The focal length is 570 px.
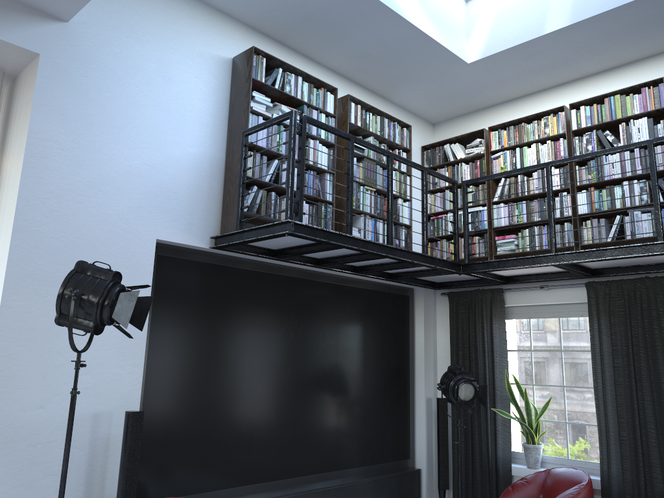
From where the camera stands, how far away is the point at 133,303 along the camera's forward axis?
10.2 ft

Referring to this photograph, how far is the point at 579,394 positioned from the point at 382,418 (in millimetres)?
1955

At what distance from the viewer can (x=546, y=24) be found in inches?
206

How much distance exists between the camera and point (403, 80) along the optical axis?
6170 millimetres

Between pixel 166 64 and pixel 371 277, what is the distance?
2.84 m

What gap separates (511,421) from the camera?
602 centimetres

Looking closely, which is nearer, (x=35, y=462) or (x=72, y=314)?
(x=72, y=314)

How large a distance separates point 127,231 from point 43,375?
1.09 meters

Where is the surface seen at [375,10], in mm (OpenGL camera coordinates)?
(371, 1859, -4946)

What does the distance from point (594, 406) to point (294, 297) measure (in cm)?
305

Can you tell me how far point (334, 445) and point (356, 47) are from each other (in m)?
3.81

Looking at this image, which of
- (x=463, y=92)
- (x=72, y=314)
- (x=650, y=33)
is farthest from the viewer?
(x=463, y=92)

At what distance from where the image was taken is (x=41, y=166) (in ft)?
12.3

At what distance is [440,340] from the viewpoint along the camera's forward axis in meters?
6.63

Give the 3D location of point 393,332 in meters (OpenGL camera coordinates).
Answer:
(0.68, -1.17, -6.30)

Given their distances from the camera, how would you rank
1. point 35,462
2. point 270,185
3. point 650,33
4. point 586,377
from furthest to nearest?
1. point 586,377
2. point 650,33
3. point 270,185
4. point 35,462

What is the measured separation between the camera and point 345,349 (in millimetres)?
5717

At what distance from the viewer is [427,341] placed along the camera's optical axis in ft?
21.4

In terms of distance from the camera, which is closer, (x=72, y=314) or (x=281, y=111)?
(x=72, y=314)

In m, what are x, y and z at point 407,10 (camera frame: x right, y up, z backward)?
(0.67, 1.92, -5.10)

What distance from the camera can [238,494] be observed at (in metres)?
4.60

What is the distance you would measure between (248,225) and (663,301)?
367cm
